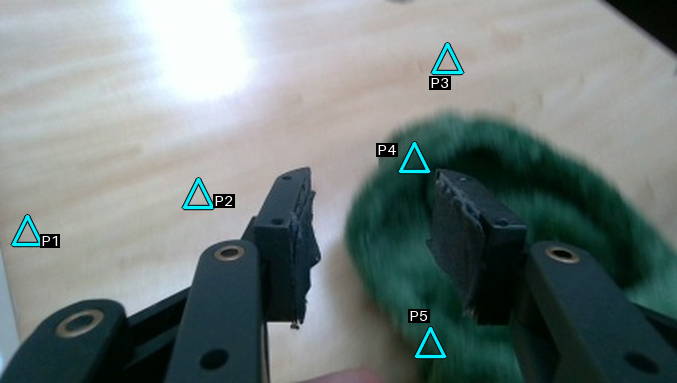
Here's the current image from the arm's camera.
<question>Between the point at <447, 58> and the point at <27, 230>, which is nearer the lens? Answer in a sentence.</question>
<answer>In this photo, of the point at <27, 230> and the point at <447, 58>, the one closer to the camera is the point at <27, 230>.</answer>
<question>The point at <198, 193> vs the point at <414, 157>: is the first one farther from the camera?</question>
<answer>yes</answer>
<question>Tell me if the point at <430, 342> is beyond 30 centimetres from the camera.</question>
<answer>no</answer>
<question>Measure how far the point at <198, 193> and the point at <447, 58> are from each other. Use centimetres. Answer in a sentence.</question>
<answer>The point at <447, 58> lies at a distance from the point at <198, 193> of about 22.3 centimetres.</answer>
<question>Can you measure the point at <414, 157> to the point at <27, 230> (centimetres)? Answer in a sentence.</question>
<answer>The distance from the point at <414, 157> to the point at <27, 230> is 17.1 centimetres.</answer>
